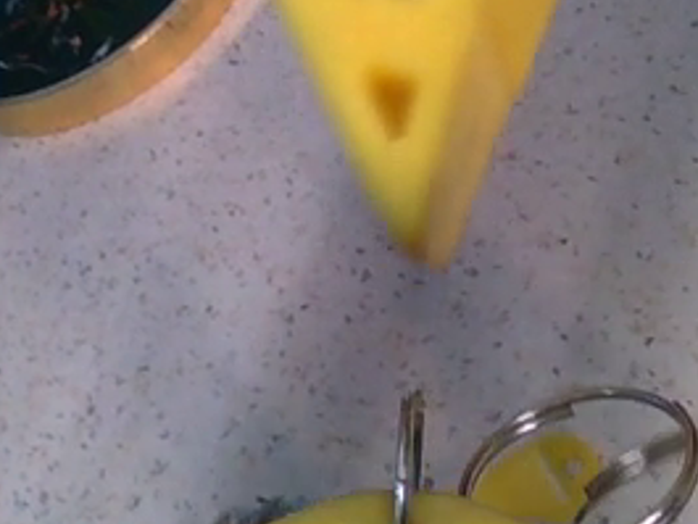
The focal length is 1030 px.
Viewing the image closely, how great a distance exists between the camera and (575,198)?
293mm

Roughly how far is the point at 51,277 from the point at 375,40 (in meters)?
0.312

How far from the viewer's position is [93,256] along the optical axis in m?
0.369

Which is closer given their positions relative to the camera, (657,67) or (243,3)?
(657,67)

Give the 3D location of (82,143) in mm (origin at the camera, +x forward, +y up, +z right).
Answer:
(411, 48, -106)

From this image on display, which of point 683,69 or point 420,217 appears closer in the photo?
point 420,217

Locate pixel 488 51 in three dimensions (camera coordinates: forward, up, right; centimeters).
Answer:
(9.0, 1.9, 1.2)

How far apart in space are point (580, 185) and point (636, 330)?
5.1 cm

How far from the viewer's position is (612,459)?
24.7 centimetres

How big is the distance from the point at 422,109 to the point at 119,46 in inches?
13.32

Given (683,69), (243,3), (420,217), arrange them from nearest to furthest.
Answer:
(420,217)
(683,69)
(243,3)

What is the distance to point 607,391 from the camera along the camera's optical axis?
10.02 inches

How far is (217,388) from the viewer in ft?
1.025

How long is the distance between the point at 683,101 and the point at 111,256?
0.200 m

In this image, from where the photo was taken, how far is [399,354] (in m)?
0.291

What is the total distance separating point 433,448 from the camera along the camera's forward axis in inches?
10.64

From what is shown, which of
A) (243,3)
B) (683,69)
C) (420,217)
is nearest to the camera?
(420,217)

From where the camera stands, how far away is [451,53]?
0.266 feet

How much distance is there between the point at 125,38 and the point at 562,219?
200 mm

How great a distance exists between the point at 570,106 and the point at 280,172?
0.332 feet

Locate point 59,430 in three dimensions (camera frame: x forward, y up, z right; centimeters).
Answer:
(33.2, -5.2, -9.1)

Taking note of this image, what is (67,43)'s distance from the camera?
0.418 m

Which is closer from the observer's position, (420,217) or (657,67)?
(420,217)
